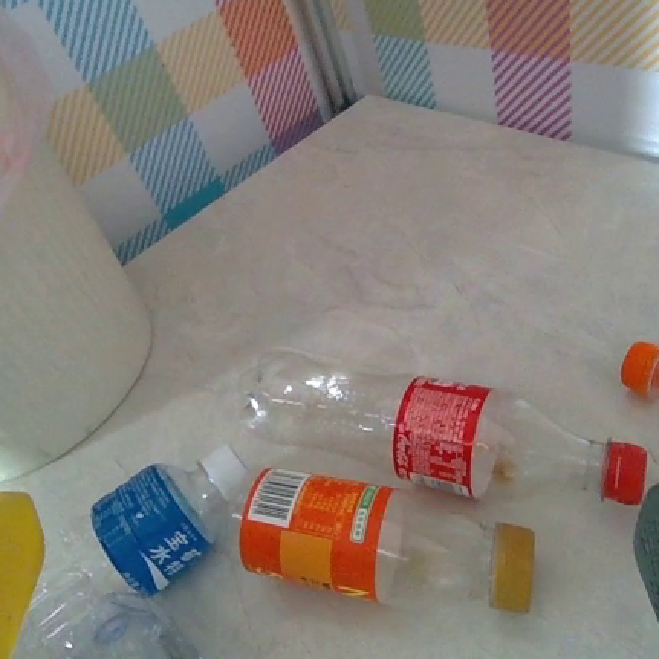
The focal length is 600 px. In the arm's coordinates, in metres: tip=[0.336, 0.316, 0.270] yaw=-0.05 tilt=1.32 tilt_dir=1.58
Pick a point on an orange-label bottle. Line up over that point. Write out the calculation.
Orange-label bottle: at (334, 535)
Spot straight below the gripper: below the image
Gap right in the image: about -0.054 m
Gap up in the image: about 0.102 m
Image right, in the arm's axes = (cos(yaw), sin(yaw)) = (cos(-0.05), sin(-0.05)) = (0.999, -0.050)
Image up, in the arm's axes = (-sin(yaw), cos(yaw)) = (0.050, 0.999)
Move = gap right * image right + gap up * image up = -0.054 * (0.999, -0.050) + 0.102 * (0.050, 0.999) = (-0.049, 0.105) m
Target = tip + move = (0.336, 0.316) + (-0.049, 0.105) = (0.287, 0.421) m
Length of the move = sqrt((-0.049)^2 + 0.105^2) = 0.116 m
Lined up before the move (within 0.02 m)? 0.116 >= 0.02, so no
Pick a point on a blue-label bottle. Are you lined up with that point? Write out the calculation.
Blue-label bottle: at (155, 529)
Spot straight below the gripper: below the image
Gap right in the image: about -0.158 m
Gap up in the image: about 0.120 m
Image right, in the arm's axes = (cos(yaw), sin(yaw)) = (cos(-0.05), sin(-0.05)) = (0.999, -0.050)
Image up, in the arm's axes = (-sin(yaw), cos(yaw)) = (0.050, 0.999)
Move = gap right * image right + gap up * image up = -0.158 * (0.999, -0.050) + 0.120 * (0.050, 0.999) = (-0.152, 0.128) m
Target = tip + move = (0.336, 0.316) + (-0.152, 0.128) = (0.184, 0.444) m
Length of the move = sqrt((-0.152)^2 + 0.128^2) = 0.199 m
Lined up (within 0.02 m)? 0.199 >= 0.02, so no
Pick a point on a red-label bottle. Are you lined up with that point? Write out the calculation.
Red-label bottle: at (444, 431)
Spot straight below the gripper: below the image
Gap right in the image: about 0.011 m
Gap up in the image: about 0.149 m
Image right, in the arm's axes = (cos(yaw), sin(yaw)) = (cos(-0.05), sin(-0.05)) = (0.999, -0.050)
Image up, in the arm's axes = (-sin(yaw), cos(yaw)) = (0.050, 0.999)
Move = gap right * image right + gap up * image up = 0.011 * (0.999, -0.050) + 0.149 * (0.050, 0.999) = (0.018, 0.148) m
Target = tip + move = (0.336, 0.316) + (0.018, 0.148) = (0.354, 0.464) m
Length of the move = sqrt(0.018^2 + 0.148^2) = 0.149 m
Lined up (within 0.02 m)? 0.149 >= 0.02, so no
